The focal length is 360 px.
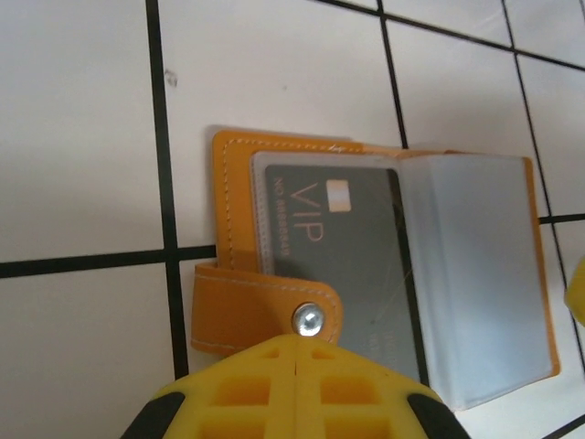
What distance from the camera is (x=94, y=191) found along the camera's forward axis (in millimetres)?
99

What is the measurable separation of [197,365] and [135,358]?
0.017 meters

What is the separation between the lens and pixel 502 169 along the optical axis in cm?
16.0

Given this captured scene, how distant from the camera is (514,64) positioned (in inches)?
8.07

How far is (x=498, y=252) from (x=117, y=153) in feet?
0.486

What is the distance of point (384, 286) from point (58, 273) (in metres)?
0.098

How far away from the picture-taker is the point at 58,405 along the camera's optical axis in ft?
0.287

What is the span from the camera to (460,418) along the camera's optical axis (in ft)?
0.469

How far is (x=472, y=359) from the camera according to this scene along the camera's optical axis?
0.443ft

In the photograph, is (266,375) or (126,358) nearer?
(266,375)

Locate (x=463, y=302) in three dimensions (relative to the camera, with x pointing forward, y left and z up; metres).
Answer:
(0.138, -0.066, -0.031)

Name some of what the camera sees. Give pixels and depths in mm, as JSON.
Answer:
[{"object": "grey VIP credit card", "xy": [352, 251], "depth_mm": 122}, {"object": "snap strap", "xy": [261, 305], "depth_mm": 97}]

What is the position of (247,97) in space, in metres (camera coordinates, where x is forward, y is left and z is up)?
(0.125, 0.015, 0.043)

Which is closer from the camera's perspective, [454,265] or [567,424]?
[454,265]

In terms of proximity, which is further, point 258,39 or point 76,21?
point 258,39

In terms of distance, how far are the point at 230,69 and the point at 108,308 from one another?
0.280 feet

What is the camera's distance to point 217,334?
95 millimetres

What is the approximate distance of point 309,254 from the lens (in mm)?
115
